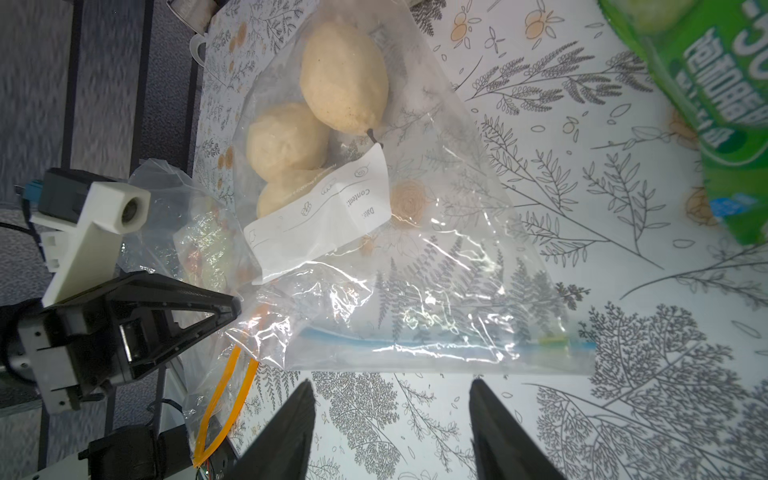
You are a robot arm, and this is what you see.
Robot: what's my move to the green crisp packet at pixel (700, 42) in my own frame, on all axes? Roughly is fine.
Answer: 4 inches to the right, 4 inches up, 2 inches forward
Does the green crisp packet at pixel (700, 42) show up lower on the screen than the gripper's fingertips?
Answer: no
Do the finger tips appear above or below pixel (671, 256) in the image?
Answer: below
